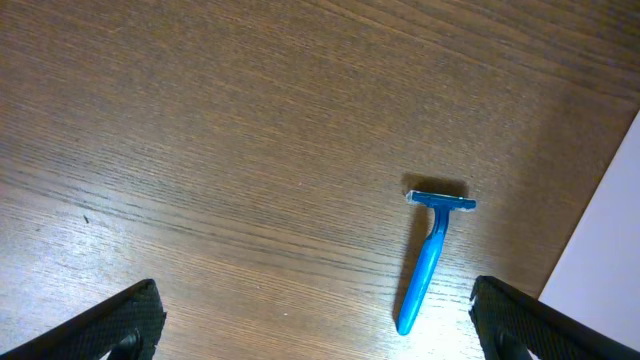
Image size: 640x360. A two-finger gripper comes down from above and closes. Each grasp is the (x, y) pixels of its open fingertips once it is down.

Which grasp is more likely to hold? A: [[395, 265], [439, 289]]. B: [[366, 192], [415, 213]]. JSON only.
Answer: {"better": "A", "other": "slips"}

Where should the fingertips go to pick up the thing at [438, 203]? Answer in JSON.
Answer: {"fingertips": [[395, 266], [447, 266]]}

